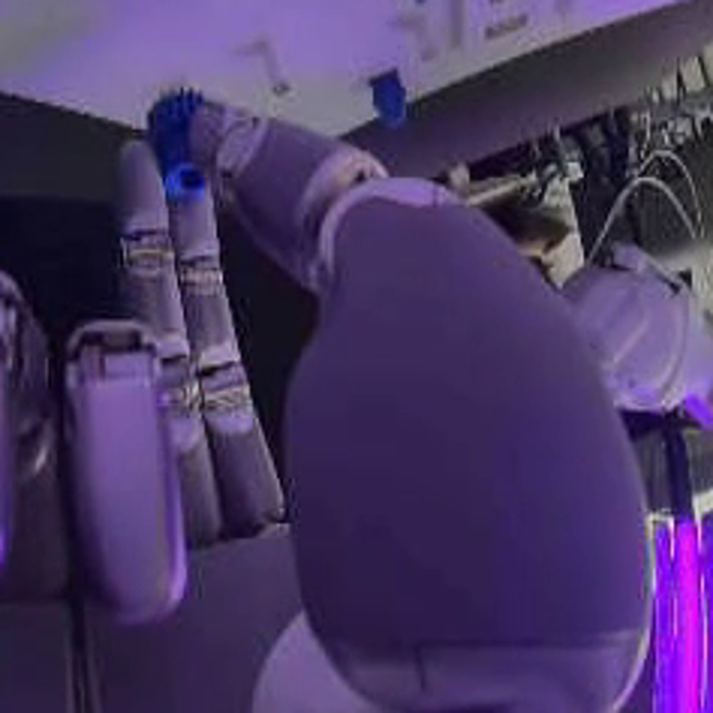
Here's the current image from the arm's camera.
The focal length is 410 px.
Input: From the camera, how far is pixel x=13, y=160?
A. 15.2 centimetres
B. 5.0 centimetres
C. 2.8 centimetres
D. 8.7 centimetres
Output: A
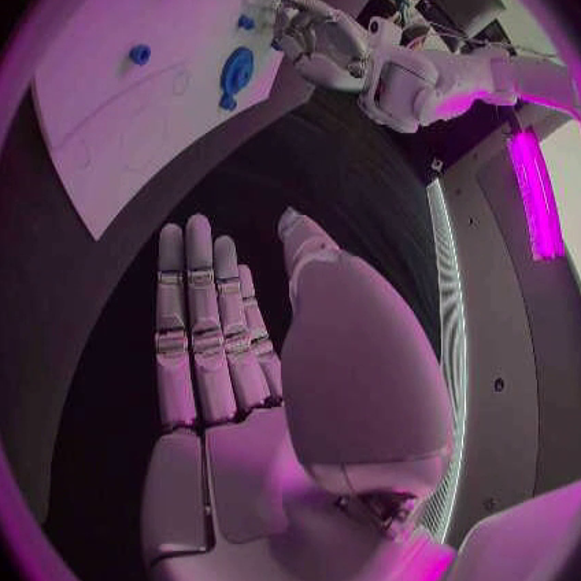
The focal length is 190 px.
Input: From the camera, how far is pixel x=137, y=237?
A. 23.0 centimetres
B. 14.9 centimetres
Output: A
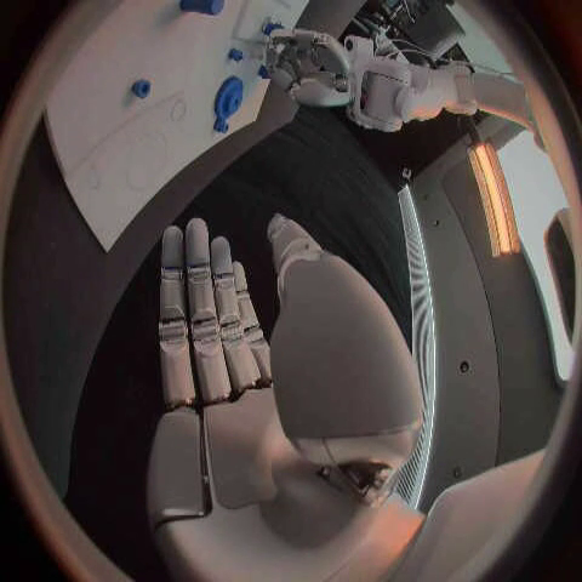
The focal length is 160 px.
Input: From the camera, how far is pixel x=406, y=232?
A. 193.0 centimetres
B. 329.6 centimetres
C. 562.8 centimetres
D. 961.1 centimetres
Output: A
